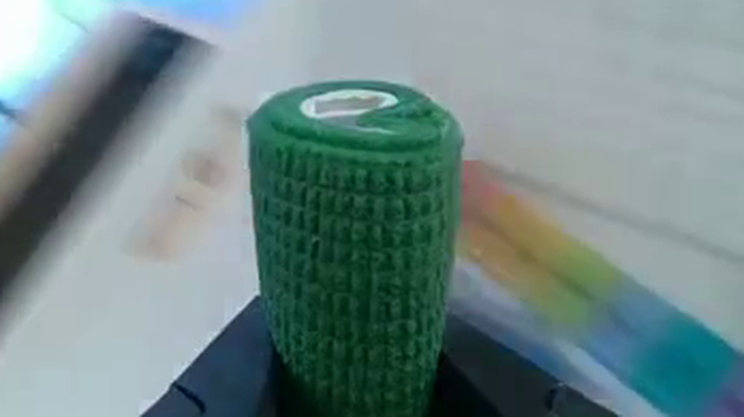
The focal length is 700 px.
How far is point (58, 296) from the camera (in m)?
0.302
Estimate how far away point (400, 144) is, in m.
0.072
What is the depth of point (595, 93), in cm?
32.5
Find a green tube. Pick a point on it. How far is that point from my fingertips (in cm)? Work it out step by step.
Where the fingertips would meet: pixel (356, 326), depth ≈ 10.9 cm
Green tube: pixel (353, 146), depth ≈ 7.2 cm
Ahead = object depth − fingertip depth = 7.2 − 10.9 = -3.7 cm
Right of the fingertips ≈ -0.4 cm
Down from the fingertips ≈ -2.5 cm
Total distance = √(ahead² + right² + down²) = √((-3.7)² + (-0.4)² + (-2.5)²) = 4.5 cm
